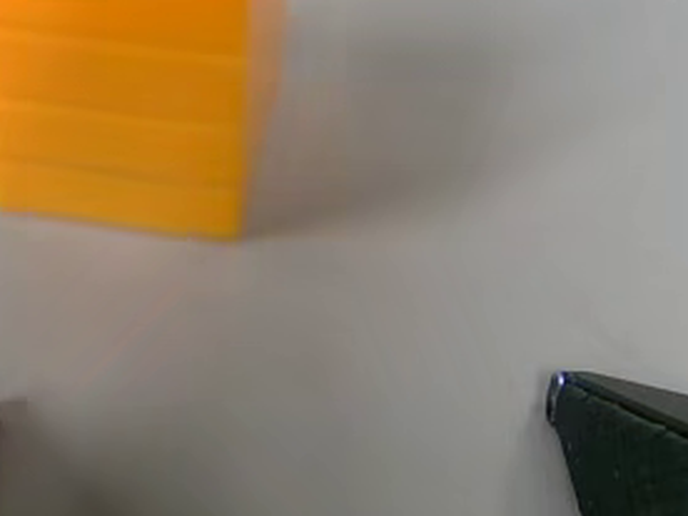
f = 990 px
Find the distance between the spot at pixel (63, 105) and the camera. Measure in cm.
Answer:
The depth is 10.0 centimetres.
Where along the depth axis is the spot at pixel (686, 355), counting from the camera? Measure in cm.
Answer:
It's about 11.5 centimetres away.
Figure out whether the spot at pixel (539, 387) or the spot at pixel (437, 110) is nearer the camera.
Answer:
The nearer one is the spot at pixel (539, 387).
